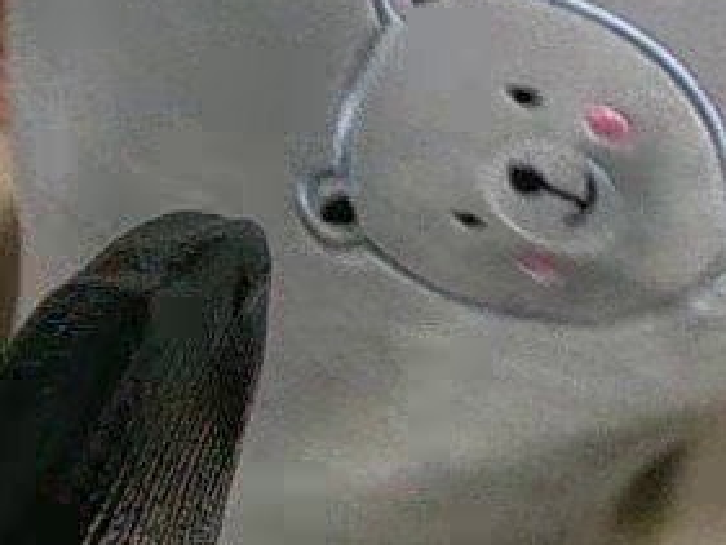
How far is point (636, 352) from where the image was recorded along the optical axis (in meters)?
0.219

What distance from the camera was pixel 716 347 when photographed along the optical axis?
215 mm

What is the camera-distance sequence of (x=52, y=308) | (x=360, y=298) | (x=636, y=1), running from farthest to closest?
(x=360, y=298)
(x=636, y=1)
(x=52, y=308)

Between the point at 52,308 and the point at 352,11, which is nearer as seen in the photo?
the point at 52,308

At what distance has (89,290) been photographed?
3.19 inches

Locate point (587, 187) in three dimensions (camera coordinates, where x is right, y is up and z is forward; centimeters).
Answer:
(4.2, 1.6, 19.0)

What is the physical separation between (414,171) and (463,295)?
0.032 metres

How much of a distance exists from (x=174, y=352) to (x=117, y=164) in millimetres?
168

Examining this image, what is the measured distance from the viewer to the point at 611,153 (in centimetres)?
18.6

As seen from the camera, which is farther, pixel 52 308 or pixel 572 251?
pixel 572 251

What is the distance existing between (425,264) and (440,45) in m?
0.050

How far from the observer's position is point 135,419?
2.86 inches

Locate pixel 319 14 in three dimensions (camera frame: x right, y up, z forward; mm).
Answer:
(-8, 49, 195)

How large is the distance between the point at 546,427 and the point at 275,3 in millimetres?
115

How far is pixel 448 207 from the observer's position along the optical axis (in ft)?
0.668

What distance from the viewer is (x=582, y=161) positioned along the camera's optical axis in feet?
0.618

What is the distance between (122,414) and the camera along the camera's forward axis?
7.1 centimetres

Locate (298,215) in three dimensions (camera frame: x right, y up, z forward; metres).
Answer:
(-0.013, 0.012, 0.221)

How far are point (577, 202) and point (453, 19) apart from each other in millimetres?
41

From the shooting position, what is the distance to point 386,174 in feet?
0.677

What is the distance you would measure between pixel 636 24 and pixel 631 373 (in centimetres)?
8.4

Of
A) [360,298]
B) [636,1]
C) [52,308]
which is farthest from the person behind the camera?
[360,298]
